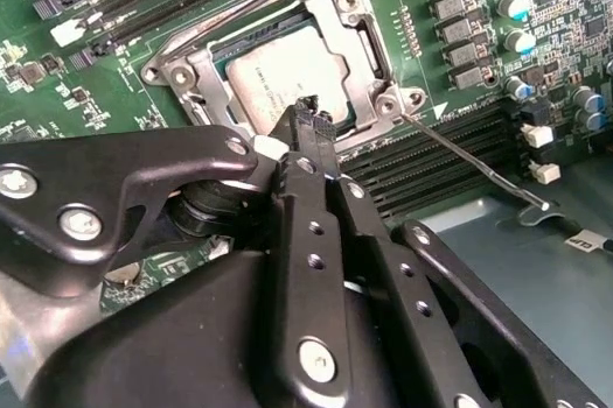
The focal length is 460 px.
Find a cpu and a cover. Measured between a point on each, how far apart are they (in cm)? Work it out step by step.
Cpu: pixel (280, 75), depth ≈ 18.1 cm
Cover: pixel (347, 4), depth ≈ 17.1 cm
Difference in the image plane ≈ 3.5 cm
Depth difference = 18.1 - 17.1 = 1.0 cm
Total distance = sqrt(difference in the image plane^2 + depth difference^2) = sqrt(3.5^2 + 1.0^2) = 3.6 cm
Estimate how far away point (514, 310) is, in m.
0.174
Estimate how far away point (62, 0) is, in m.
0.159
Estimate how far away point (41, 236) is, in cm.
6.7
